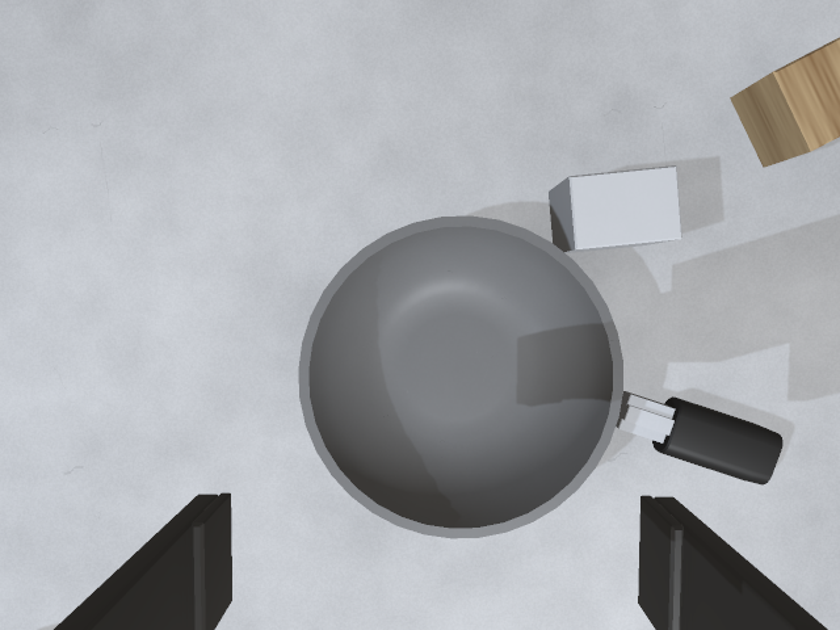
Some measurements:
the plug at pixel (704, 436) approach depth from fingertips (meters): 0.074
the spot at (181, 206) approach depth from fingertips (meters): 0.087
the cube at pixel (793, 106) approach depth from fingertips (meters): 0.062
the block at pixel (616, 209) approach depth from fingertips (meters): 0.058
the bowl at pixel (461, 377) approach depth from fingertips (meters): 0.083
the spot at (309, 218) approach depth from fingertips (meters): 0.087
